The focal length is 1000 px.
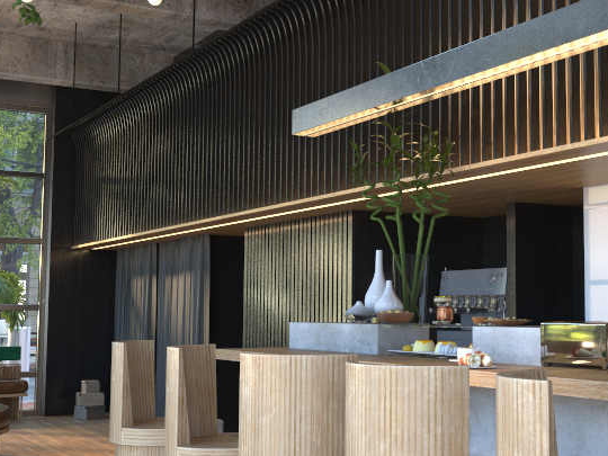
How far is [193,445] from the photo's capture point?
4.24 metres

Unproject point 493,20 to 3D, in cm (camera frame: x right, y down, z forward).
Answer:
(100, -110, 523)

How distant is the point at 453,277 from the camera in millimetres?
7596

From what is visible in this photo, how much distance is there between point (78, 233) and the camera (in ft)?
41.8

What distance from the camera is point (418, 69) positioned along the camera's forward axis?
15.7 feet

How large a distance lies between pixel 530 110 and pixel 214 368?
1982 millimetres

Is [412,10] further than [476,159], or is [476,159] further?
[412,10]

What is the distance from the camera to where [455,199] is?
22.4 ft

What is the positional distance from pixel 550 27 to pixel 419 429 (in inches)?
74.9

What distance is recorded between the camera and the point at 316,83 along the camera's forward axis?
7.13m

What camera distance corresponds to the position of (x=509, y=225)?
6949mm

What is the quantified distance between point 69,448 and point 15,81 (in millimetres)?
5167

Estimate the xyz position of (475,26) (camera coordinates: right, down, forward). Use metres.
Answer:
(0.94, -1.11, 5.41)

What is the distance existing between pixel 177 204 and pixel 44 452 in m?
2.52

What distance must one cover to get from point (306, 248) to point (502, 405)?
19.6 feet

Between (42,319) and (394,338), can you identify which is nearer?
(394,338)

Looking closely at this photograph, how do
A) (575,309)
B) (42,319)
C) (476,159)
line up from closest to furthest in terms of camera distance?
(476,159) → (575,309) → (42,319)

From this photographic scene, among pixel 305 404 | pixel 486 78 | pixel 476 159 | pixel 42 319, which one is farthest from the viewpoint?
pixel 42 319

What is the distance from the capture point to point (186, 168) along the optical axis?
31.0 feet

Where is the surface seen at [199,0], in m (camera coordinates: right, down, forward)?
(-0.95, -2.11, 9.44)

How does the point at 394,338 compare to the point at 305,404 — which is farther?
the point at 394,338

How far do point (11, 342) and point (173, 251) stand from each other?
288cm

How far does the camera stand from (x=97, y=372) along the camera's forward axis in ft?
42.2
